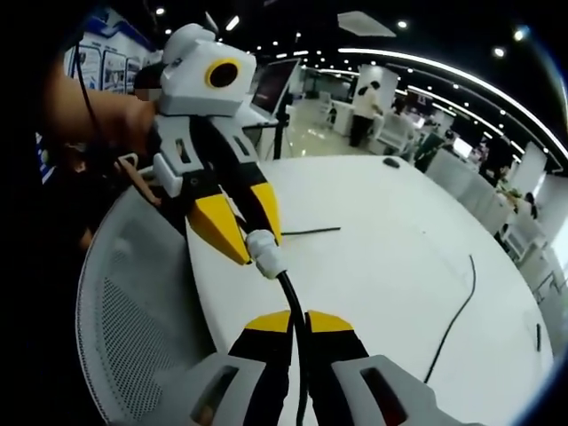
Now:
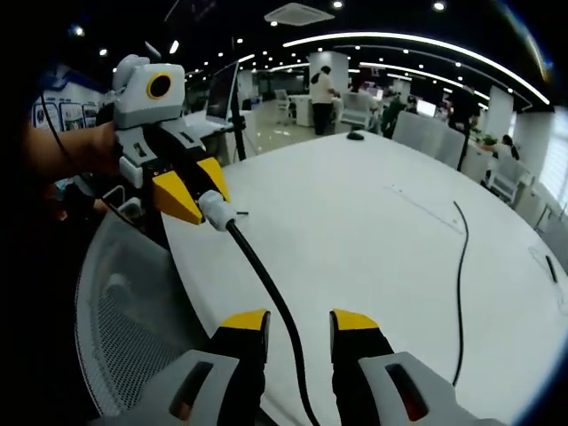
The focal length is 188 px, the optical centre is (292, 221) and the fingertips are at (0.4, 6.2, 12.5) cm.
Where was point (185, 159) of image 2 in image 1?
[236, 178]
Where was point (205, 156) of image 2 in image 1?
[261, 179]
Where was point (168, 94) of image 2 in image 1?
[230, 87]
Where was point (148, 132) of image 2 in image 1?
[196, 127]
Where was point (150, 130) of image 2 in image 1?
[198, 124]
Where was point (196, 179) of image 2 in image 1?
[246, 206]
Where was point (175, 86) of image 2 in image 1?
[241, 80]
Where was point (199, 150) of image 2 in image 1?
[254, 168]
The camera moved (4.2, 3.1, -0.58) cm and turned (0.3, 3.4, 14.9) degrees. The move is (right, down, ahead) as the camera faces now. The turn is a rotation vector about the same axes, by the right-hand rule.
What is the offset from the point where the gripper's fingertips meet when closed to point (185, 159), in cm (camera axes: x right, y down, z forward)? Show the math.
In image 1: (236, 178)
Lens distortion: too large to triangulate
Estimated depth ≈ 14.2 cm
Right of the camera ≈ -9.5 cm
Down from the camera ≈ -5.5 cm
From the fingertips = (right, down, depth) − fingertips = (-9.5, -5.5, 14.2) − (0.4, 6.2, 12.5) = (-9.9, -11.7, 1.7) cm
Would closing now pinch that exact spot? no
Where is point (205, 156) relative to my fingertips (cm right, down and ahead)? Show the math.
In image 1: (261, 179)
Lens distortion: too large to triangulate
Estimated depth ≈ 15.0 cm
Right of the camera ≈ -7.8 cm
Down from the camera ≈ -5.8 cm
From the fingertips = (right, down, depth) − fingertips = (-7.8, -5.8, 15.0) − (0.4, 6.2, 12.5) = (-8.2, -12.0, 2.5) cm
Would closing now pinch that exact spot? no
